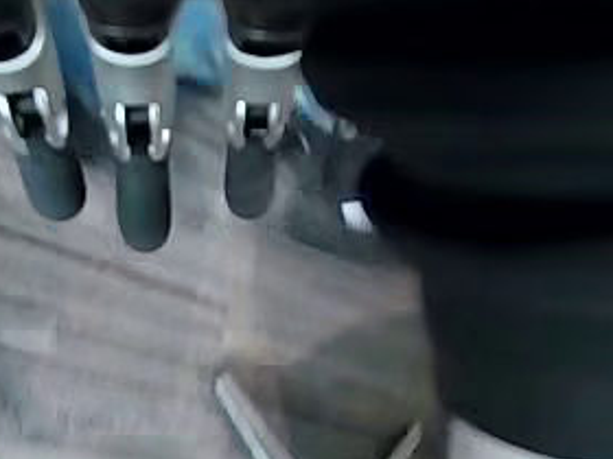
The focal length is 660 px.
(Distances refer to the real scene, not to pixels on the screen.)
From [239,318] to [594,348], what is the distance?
68.8 cm

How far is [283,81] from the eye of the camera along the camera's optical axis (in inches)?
5.30

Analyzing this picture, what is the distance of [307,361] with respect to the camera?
2.586 ft

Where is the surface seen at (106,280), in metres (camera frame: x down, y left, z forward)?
(0.048, 0.196, 0.632)

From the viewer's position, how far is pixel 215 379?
27.45 inches

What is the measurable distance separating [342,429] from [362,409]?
0.143 feet

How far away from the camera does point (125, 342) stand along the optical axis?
63.5 cm

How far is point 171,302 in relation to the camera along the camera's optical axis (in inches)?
26.63

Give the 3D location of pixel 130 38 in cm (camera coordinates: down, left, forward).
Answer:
(-3.0, 2.8, 10.7)

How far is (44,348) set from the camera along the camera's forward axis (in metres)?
0.582

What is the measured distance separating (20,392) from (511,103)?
599mm

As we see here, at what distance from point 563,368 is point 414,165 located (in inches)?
0.81

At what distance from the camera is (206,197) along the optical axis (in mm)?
726

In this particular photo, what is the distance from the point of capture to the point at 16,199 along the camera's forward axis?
58.9 cm

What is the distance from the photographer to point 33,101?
0.130 meters

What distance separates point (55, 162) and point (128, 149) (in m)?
0.017

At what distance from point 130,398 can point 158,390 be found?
0.033 meters

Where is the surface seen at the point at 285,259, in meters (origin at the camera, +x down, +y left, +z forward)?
(0.035, 0.024, 0.789)
